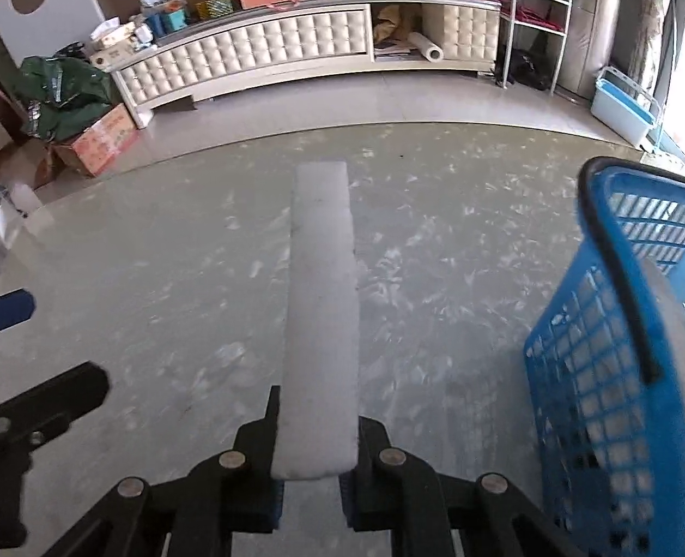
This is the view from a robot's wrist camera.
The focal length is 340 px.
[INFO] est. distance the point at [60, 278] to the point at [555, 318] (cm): 41.1
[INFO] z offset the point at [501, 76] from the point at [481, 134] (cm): 86.4
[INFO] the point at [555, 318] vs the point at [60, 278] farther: point at [60, 278]
